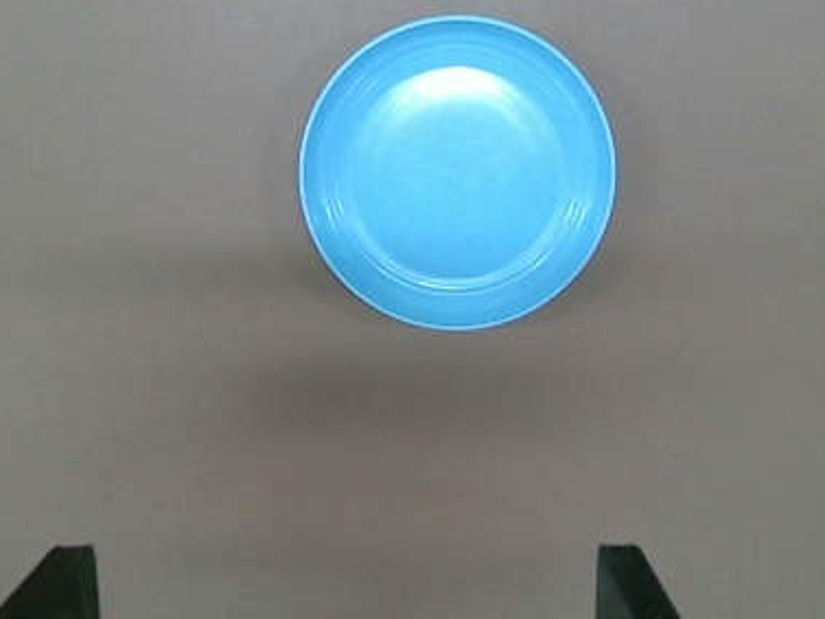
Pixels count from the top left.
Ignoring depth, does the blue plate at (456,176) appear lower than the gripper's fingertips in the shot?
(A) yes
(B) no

B

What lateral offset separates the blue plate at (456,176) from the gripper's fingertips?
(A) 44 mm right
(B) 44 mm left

A

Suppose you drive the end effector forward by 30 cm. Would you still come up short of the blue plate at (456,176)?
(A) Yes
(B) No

A

